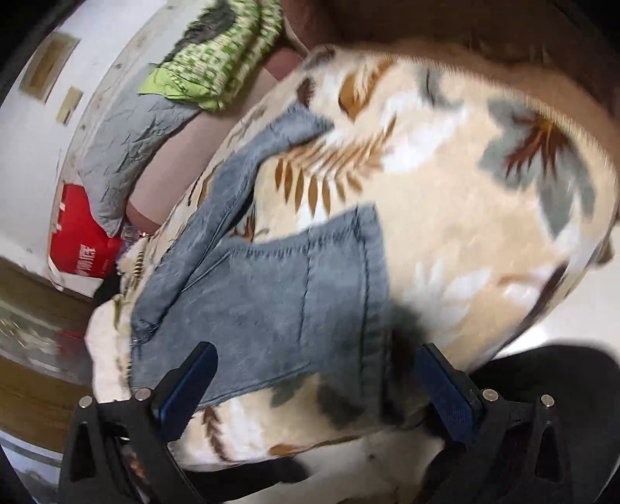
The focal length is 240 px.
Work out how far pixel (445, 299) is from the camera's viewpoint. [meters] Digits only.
0.142

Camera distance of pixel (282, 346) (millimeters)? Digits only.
200

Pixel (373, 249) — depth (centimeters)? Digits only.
17.0

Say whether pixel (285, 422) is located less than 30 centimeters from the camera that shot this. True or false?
True

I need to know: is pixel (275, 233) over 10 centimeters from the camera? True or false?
True

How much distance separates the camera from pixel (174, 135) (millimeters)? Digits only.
538

